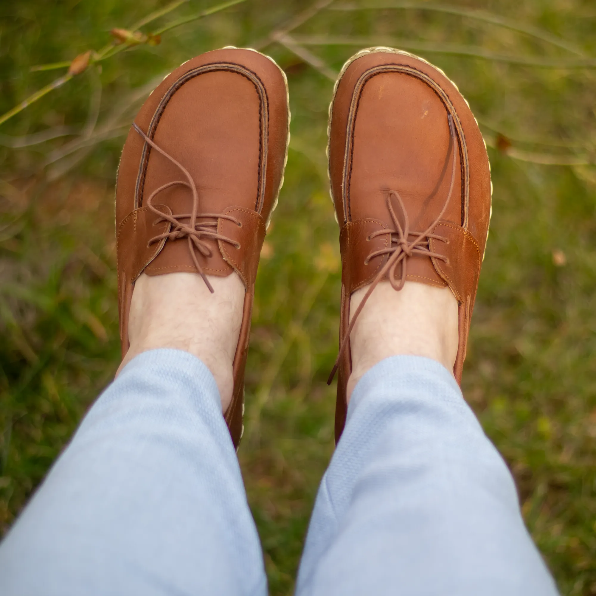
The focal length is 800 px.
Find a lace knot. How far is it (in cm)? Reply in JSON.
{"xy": [192, 226], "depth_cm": 46.1}
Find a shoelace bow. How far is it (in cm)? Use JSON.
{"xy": [401, 249], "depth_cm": 46.1}
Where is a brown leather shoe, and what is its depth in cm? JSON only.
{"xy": [205, 181], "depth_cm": 47.9}
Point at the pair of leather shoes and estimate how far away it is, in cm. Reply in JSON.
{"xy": [241, 181], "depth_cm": 48.5}
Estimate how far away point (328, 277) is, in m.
0.540
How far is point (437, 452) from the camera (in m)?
0.352
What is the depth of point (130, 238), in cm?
48.2
